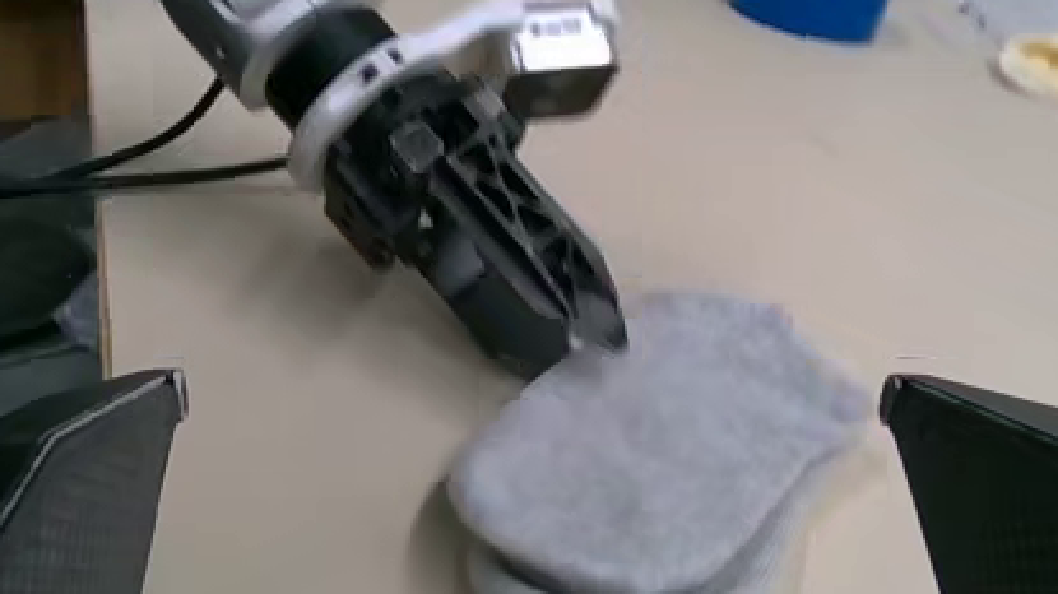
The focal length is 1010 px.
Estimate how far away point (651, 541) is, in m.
0.233
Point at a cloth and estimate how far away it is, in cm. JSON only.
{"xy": [628, 498], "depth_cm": 24.7}
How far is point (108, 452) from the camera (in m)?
0.084
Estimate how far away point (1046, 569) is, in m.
0.076
